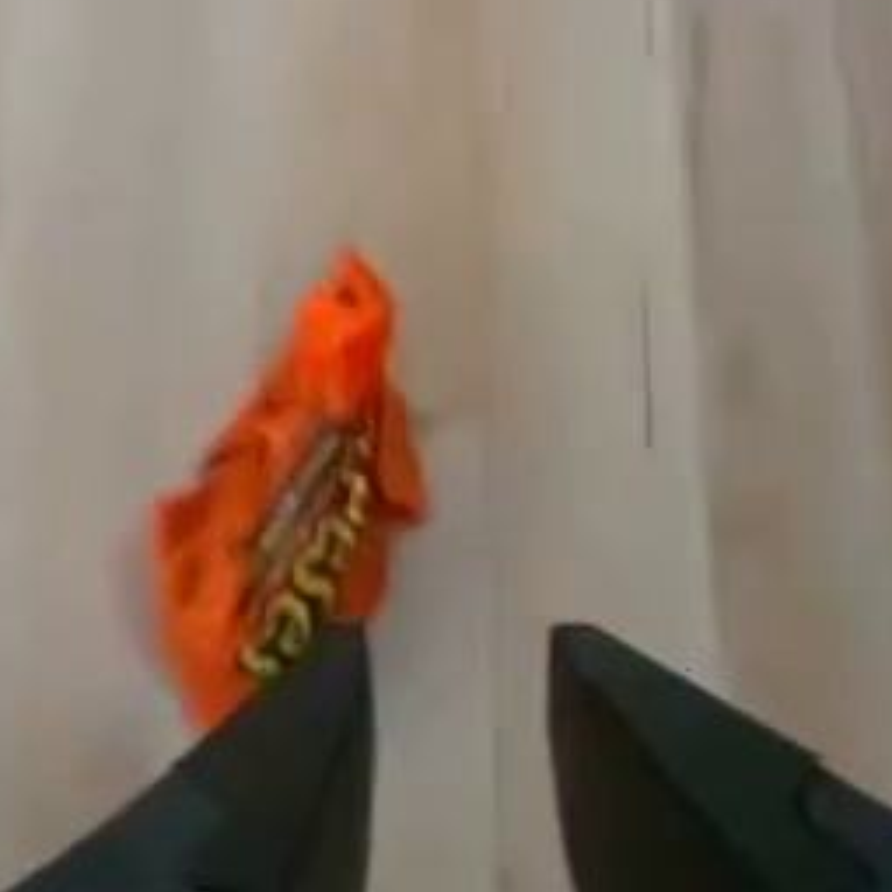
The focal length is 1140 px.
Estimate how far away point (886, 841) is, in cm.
6.5
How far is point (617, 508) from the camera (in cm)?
21.6
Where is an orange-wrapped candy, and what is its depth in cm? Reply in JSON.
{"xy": [299, 501], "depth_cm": 17.2}
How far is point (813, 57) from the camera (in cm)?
26.0
